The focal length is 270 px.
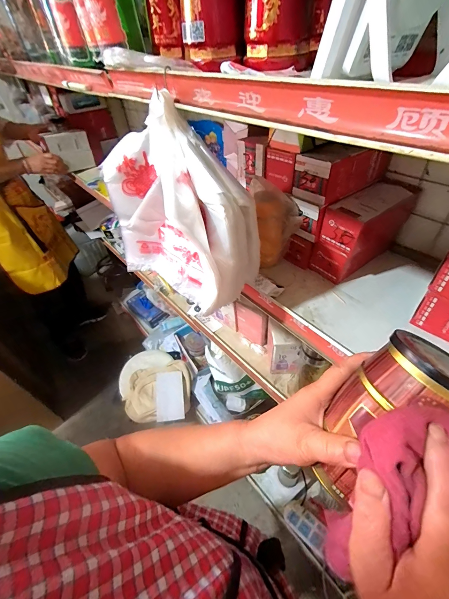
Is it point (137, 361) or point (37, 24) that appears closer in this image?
point (37, 24)

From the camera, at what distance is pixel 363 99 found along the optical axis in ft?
0.60

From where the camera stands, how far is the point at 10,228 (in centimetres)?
112.6

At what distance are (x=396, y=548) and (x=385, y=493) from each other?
0.105 ft

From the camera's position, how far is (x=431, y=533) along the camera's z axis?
0.15 m

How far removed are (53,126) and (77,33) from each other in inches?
32.39

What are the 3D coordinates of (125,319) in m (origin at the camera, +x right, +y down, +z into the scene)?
(-0.671, 0.131, 1.870)

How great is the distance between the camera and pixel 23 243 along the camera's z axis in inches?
46.81

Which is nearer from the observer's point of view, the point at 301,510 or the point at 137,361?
the point at 301,510

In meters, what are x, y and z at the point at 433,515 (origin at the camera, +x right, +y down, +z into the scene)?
(0.115, 0.119, 0.153)

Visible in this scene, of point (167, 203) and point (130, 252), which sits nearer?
point (167, 203)

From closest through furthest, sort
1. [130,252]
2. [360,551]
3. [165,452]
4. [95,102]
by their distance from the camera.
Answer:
1. [360,551]
2. [165,452]
3. [130,252]
4. [95,102]

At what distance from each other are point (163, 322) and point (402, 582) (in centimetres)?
148.8

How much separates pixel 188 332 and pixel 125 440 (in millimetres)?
1094

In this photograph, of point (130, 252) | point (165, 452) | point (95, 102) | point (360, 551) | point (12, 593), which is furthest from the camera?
point (95, 102)

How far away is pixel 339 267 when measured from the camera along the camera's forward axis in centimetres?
48.4

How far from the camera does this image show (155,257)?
0.50 meters

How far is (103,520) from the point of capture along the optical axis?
18.5 cm

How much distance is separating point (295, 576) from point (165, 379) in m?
0.81

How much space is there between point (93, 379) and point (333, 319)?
4.998 feet

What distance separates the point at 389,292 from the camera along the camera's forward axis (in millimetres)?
500

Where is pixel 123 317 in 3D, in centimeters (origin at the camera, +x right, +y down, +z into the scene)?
(-69.0, 11.5, 188.2)

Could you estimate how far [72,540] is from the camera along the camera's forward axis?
0.17 m
